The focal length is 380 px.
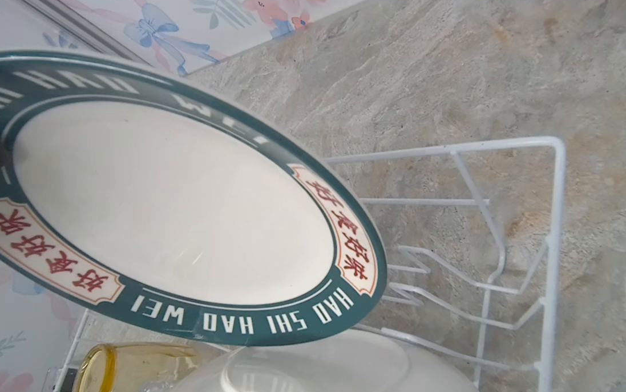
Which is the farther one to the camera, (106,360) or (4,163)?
(106,360)

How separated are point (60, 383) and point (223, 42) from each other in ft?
1.894

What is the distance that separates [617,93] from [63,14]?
88.4cm

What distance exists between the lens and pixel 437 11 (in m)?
0.427

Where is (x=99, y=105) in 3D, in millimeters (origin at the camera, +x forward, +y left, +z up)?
(150, 75, 30)

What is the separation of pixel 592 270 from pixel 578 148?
0.296 ft

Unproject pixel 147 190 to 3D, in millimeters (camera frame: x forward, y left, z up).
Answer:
(186, 73, 2)

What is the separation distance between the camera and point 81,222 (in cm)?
20.2

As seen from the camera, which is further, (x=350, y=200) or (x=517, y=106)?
(x=517, y=106)

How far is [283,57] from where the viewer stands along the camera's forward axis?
607 millimetres

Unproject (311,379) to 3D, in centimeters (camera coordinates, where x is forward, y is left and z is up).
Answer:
(20.5, 0.0, -9.3)

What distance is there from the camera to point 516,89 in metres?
0.326

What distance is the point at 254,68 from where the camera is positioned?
25.84 inches

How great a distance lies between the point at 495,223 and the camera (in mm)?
294

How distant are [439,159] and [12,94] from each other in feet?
0.992

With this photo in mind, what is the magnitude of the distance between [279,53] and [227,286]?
18.40 inches

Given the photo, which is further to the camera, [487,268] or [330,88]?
[330,88]

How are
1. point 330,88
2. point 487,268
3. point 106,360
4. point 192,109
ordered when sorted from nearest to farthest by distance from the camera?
point 192,109, point 487,268, point 106,360, point 330,88

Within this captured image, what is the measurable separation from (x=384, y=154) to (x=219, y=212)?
230 mm

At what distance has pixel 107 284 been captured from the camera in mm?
224

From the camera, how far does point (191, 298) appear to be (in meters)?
0.233

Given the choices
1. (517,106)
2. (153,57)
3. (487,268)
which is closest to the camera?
(487,268)

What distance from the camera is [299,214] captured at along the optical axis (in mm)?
180
